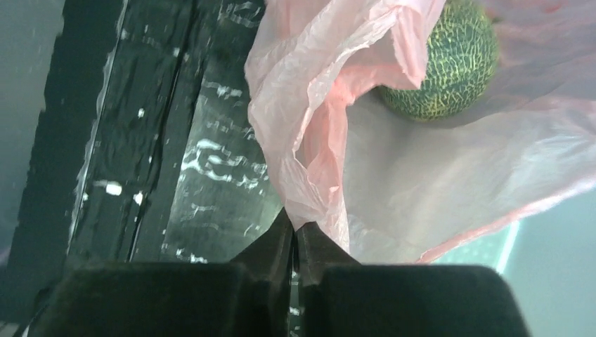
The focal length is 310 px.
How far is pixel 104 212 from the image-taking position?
34.4cm

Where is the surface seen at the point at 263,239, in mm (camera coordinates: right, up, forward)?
(-11, -22, 99)

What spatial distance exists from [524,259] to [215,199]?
425 mm

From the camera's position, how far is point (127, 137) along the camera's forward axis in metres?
0.337

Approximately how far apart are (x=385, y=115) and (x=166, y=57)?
9.55 inches

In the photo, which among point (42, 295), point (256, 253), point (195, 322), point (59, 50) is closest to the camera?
point (195, 322)

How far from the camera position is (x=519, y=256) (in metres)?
0.423

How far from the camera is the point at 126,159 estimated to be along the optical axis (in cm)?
34.1

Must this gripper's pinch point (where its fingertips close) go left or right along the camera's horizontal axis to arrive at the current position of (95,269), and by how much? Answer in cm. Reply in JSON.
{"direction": "left", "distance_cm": 2.1}

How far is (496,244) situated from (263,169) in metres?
0.345

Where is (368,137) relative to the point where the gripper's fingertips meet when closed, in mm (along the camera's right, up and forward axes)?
(70, 52, 145)

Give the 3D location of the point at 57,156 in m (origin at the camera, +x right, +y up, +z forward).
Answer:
(-0.261, 0.016, 0.326)

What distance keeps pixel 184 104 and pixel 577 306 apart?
1.662ft

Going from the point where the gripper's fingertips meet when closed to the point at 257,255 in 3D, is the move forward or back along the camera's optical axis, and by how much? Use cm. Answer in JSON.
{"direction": "back", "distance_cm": 6.4}

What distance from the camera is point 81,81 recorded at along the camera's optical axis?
320 millimetres

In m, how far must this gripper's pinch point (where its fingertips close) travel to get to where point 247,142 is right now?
0.223

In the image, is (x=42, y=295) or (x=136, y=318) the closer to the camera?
(x=136, y=318)

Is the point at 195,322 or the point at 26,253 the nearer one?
the point at 195,322

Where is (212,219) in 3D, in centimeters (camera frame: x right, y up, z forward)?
(-10.3, -5.7, 36.4)

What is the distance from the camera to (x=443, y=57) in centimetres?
20.8

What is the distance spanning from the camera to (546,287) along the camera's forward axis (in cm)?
38.3

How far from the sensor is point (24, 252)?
0.334 meters

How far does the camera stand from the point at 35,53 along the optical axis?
1.019 ft

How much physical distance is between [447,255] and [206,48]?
0.408 meters

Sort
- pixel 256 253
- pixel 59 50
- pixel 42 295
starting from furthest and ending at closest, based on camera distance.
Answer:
pixel 42 295
pixel 59 50
pixel 256 253

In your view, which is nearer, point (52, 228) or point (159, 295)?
point (159, 295)

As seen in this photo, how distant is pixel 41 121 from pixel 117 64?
0.101 meters
